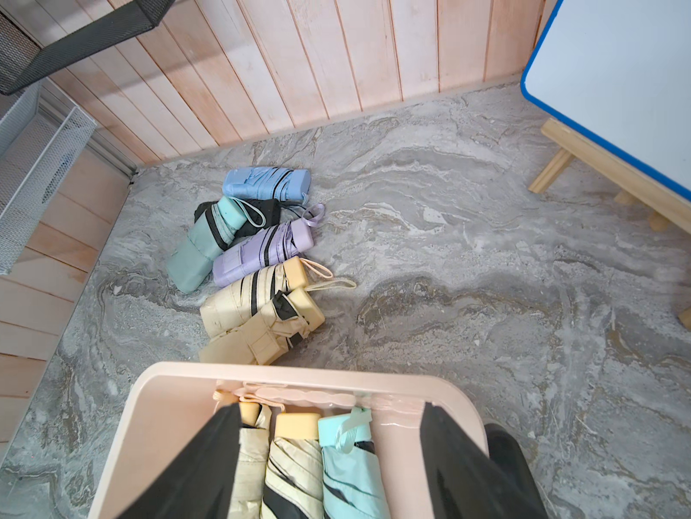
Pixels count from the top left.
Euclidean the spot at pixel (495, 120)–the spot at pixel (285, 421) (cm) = 47.9
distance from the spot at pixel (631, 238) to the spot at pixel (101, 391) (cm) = 75.8
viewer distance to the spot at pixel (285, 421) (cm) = 30.3
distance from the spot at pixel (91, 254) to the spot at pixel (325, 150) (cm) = 57.9
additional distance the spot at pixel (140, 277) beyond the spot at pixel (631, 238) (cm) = 22.6
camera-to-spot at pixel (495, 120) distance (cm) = 44.6
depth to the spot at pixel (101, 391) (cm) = 46.2
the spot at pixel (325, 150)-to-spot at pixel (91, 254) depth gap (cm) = 9.8
